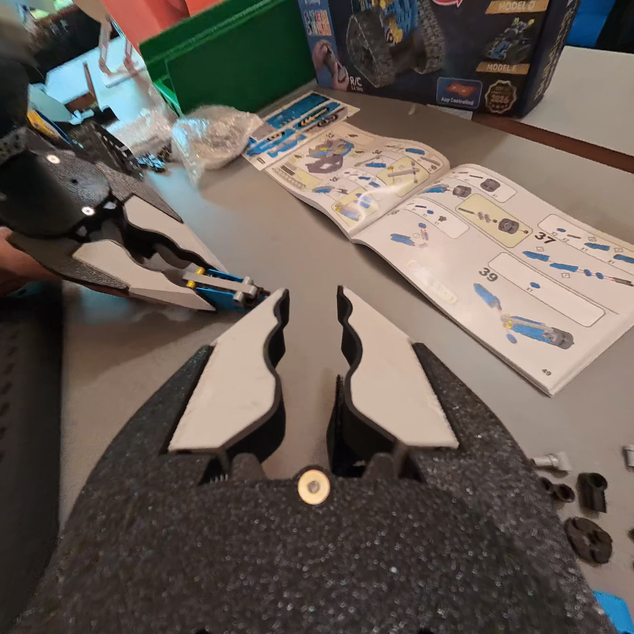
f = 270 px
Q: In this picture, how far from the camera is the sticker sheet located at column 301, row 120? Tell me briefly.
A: Maybe 0.398 m.
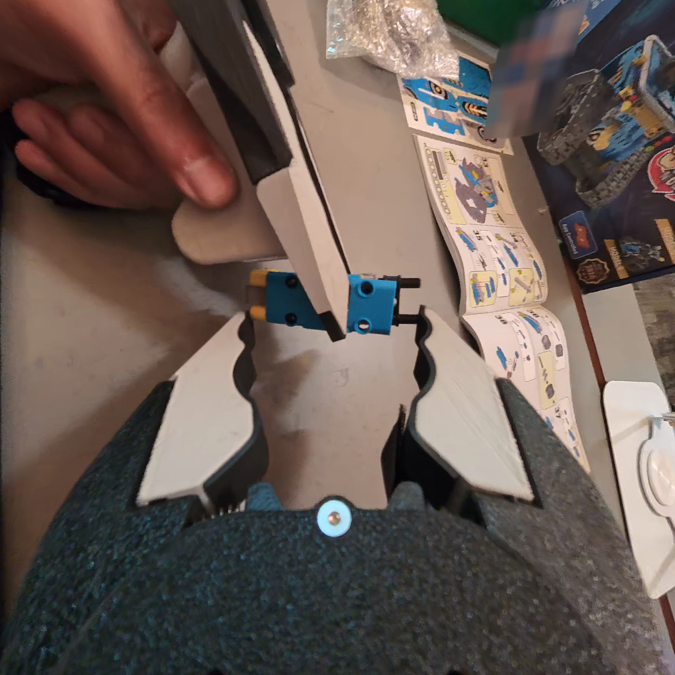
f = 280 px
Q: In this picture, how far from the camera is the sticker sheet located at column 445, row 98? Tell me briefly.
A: Maybe 0.312 m.
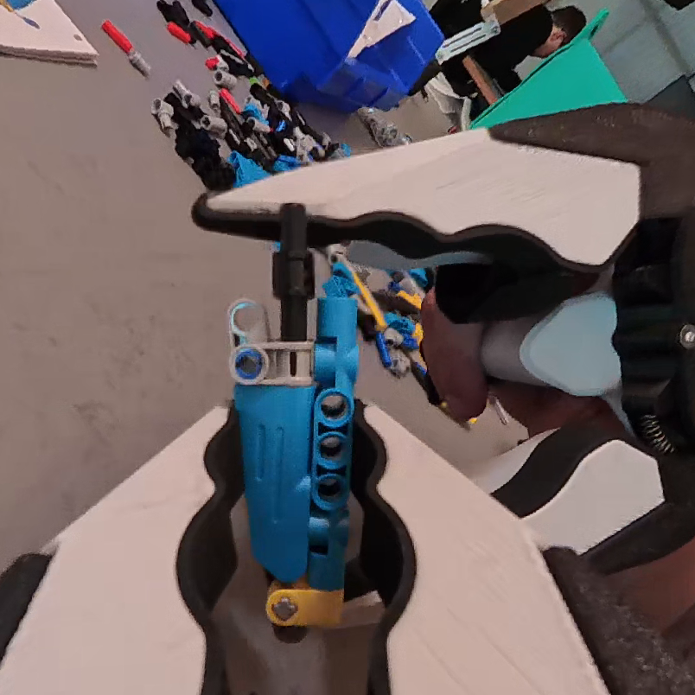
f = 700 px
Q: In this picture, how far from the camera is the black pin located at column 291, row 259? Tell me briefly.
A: Maybe 0.129 m.
